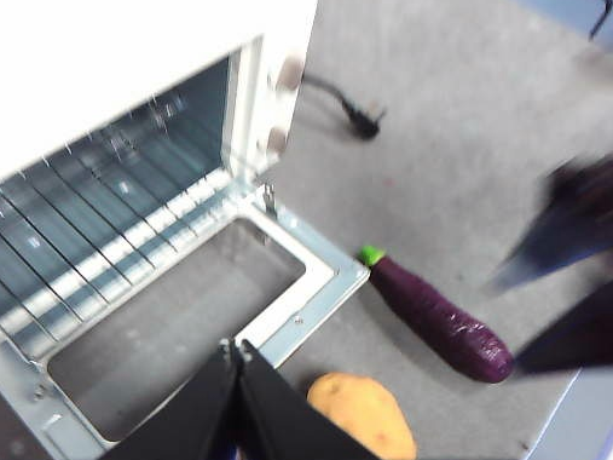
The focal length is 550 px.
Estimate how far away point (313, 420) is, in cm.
8.9
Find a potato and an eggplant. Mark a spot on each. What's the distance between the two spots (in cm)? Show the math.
Potato: pixel (357, 403), depth ~ 40.9 cm
Eggplant: pixel (464, 343), depth ~ 47.2 cm
Offset in the image plane ~ 11.1 cm
Depth offset = 47.2 - 40.9 = 6.3 cm
Straight-line distance = sqrt(offset in the image plane**2 + depth offset**2) = sqrt(11.1**2 + 6.3**2) = 12.8 cm
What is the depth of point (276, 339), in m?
0.447
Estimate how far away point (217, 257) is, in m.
0.544
